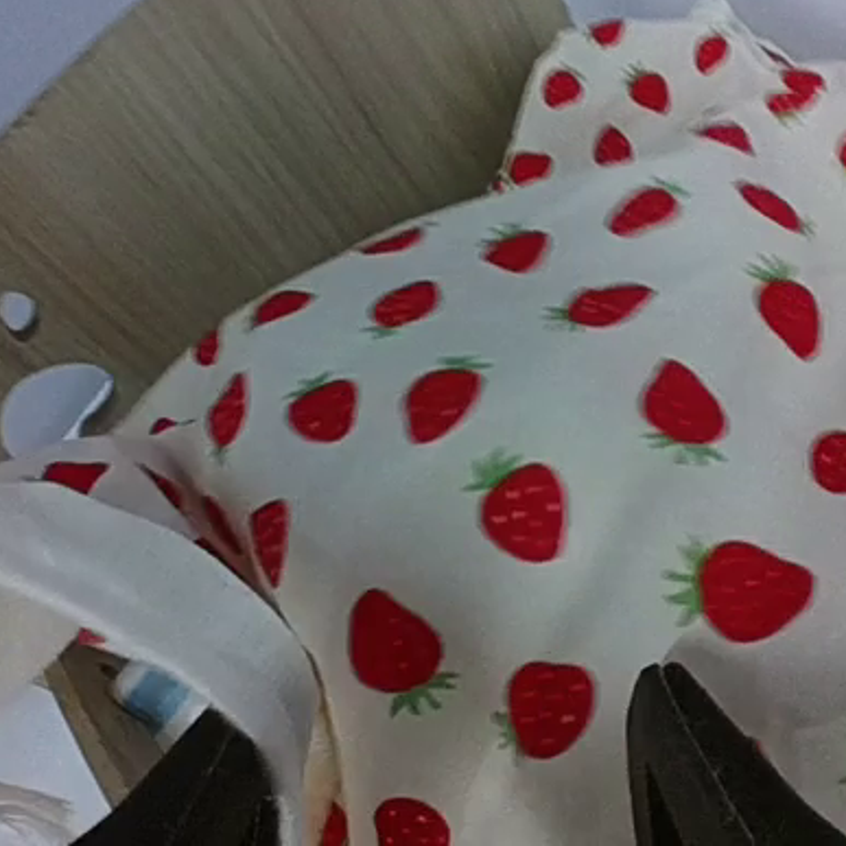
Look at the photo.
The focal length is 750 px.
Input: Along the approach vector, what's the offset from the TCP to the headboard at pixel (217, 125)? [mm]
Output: 190
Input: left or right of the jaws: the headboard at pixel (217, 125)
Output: left
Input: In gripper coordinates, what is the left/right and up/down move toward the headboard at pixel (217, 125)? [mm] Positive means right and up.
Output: [-83, 41]
